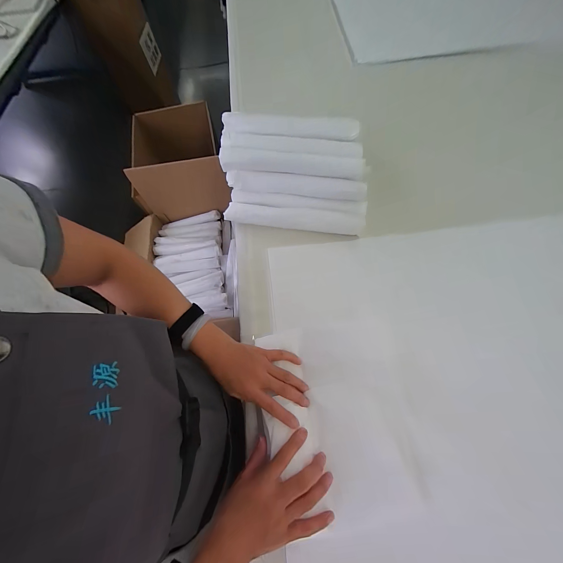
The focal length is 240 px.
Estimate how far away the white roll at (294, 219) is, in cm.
52.6
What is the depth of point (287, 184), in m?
0.501
